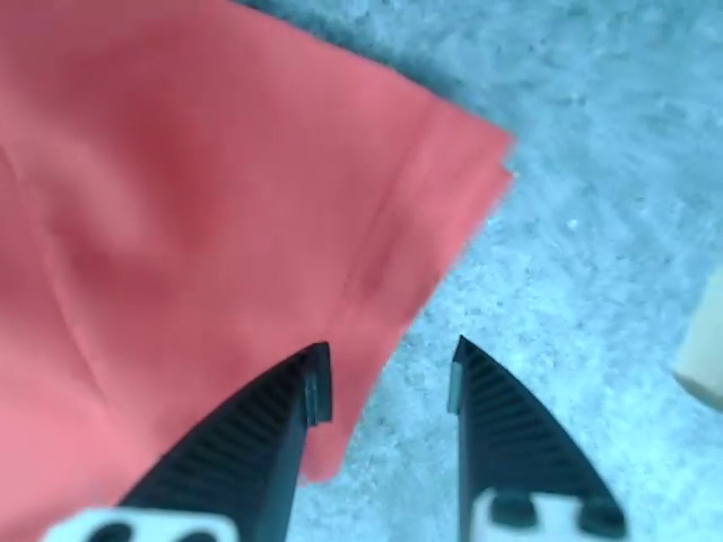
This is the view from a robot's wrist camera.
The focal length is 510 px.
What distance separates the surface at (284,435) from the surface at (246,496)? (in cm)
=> Roughly 1.6 cm in a straight line.
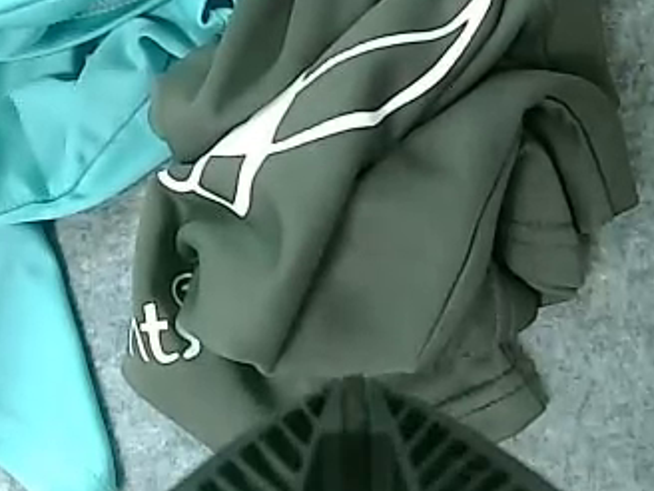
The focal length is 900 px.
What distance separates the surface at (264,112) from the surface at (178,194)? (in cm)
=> Roughly 3.0 cm in a straight line.
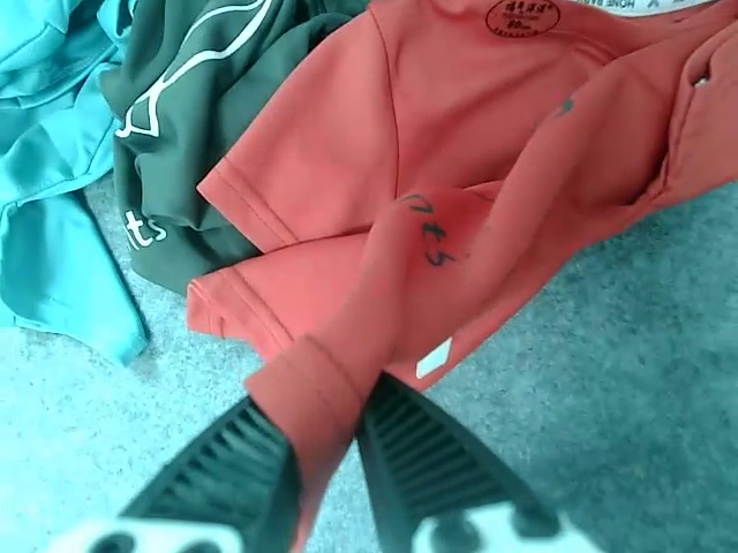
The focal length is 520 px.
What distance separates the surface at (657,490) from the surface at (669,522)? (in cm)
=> Roughly 1.7 cm in a straight line.
